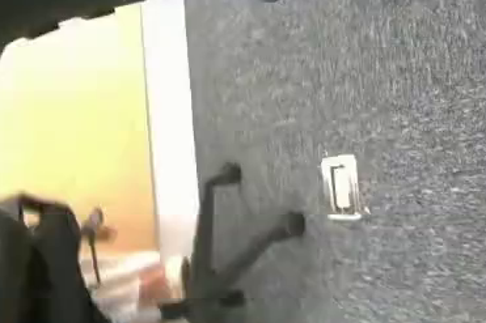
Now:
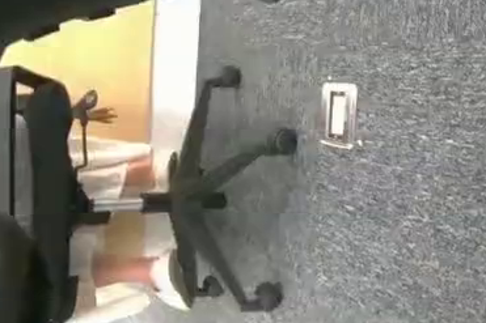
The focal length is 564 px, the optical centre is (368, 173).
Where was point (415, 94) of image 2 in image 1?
[413, 151]
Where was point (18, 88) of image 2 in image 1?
[26, 217]
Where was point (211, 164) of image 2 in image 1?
[224, 261]
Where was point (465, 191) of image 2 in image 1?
[480, 235]
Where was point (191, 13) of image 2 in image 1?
[185, 118]
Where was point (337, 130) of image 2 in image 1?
[343, 202]
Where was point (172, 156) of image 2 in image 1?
[183, 261]
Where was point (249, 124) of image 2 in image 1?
[255, 216]
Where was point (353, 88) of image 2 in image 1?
[351, 158]
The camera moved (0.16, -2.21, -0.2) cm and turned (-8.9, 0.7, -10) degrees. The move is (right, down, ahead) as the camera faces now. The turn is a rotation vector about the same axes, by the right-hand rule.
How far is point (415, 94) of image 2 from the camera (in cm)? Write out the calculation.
Same point in image 1: (413, 151)
Lens distortion: small
Corrected for the turn = (413, 151) rotated by (8.9, -0.7, 10) degrees = (418, 70)
Disparity in y = 70 - 94 = -24 px
Pixels from centre = 70 - 173 = -103 px
Depth = (focal length * move down - pixels from centre * move ahead) / disparity = (564 * (-2.21) - (-103) * (-0.2)) / (-24) = (-1246.44 - 20.6) / (-24) = -1267.04 / (-24) = 52.8 cm
